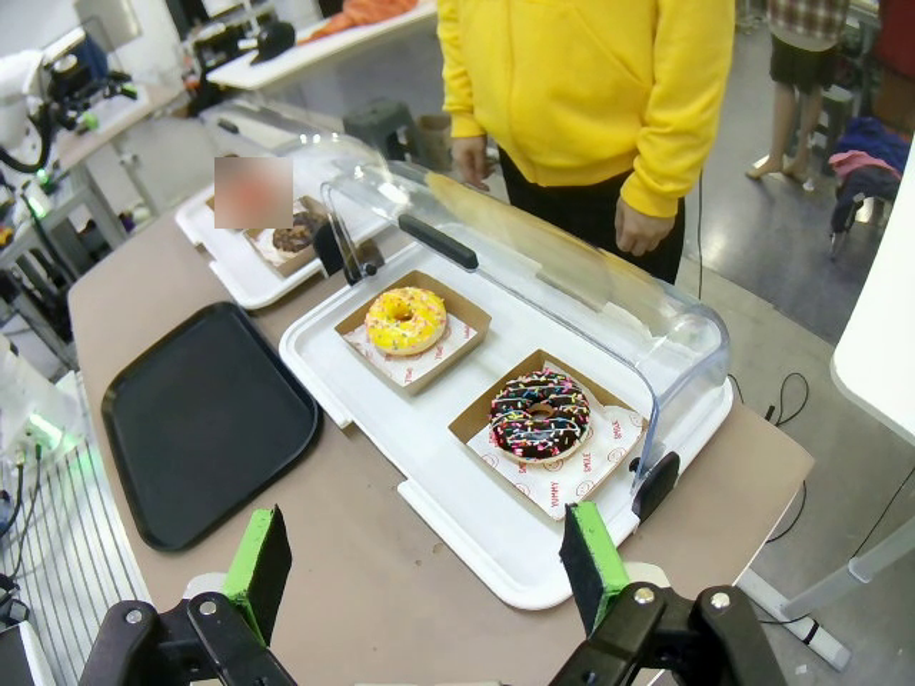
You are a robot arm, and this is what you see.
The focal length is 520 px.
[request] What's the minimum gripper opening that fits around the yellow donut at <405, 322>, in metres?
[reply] 0.089 m
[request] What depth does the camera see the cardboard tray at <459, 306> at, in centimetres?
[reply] 59.6 cm
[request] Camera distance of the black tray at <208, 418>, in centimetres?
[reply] 59.5 cm
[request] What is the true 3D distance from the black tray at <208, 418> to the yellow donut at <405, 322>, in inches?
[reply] 10.9 in
